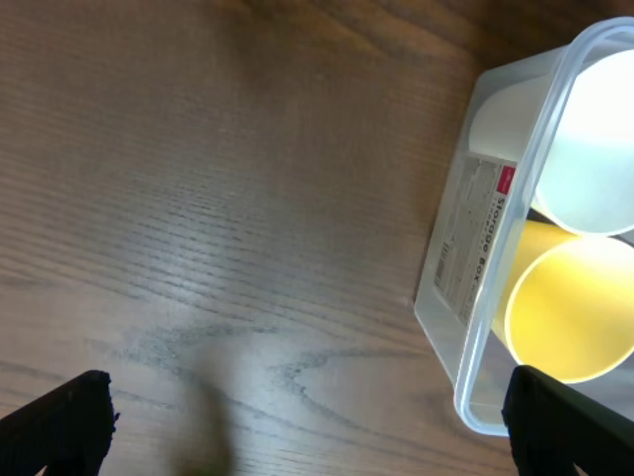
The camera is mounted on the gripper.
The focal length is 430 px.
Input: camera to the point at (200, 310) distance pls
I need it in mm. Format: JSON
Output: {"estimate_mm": 277}
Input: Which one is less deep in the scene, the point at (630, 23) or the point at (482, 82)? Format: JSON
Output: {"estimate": "point at (630, 23)"}
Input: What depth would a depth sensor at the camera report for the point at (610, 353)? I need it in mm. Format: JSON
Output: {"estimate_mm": 220}
